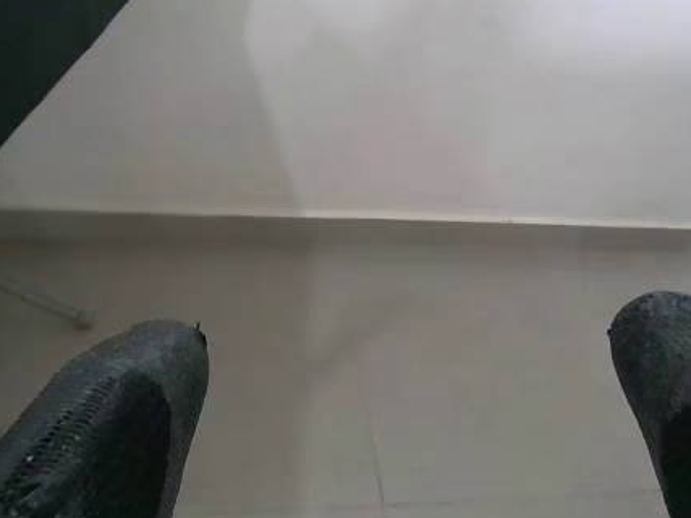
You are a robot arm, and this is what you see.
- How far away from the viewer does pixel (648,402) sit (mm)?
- About 91 millimeters.
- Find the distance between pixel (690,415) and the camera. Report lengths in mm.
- 79 millimeters from the camera.
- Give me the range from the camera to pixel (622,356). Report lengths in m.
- Depth: 0.100 meters.
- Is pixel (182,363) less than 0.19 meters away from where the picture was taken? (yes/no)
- Yes.
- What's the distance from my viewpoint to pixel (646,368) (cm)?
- Roughly 9.1 centimeters.
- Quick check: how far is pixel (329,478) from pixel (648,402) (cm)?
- Best guess: 91.7 centimeters.
